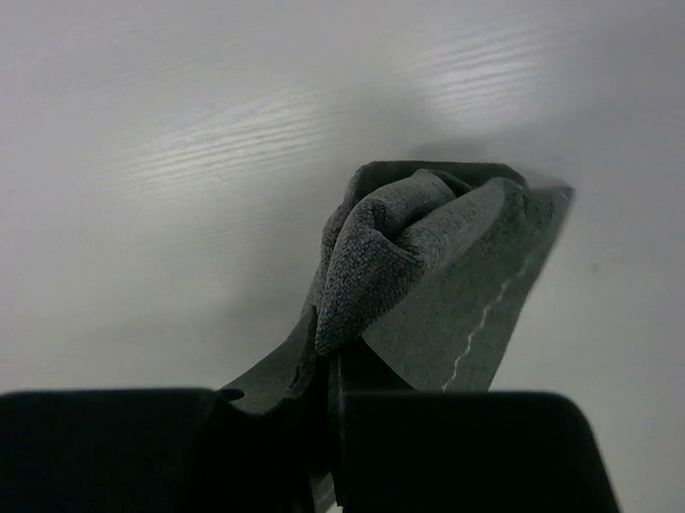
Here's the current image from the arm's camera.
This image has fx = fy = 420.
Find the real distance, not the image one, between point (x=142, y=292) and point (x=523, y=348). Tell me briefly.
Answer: It comes to 291mm.
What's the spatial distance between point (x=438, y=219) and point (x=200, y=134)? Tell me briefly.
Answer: Just about 200mm.
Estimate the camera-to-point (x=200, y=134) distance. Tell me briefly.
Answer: Estimated at 285mm.
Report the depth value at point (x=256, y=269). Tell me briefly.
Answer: It's roughly 311mm from the lens.
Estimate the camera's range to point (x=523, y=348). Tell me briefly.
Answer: It's roughly 306mm from the lens.
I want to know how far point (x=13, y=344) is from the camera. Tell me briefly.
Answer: Roughly 358mm.
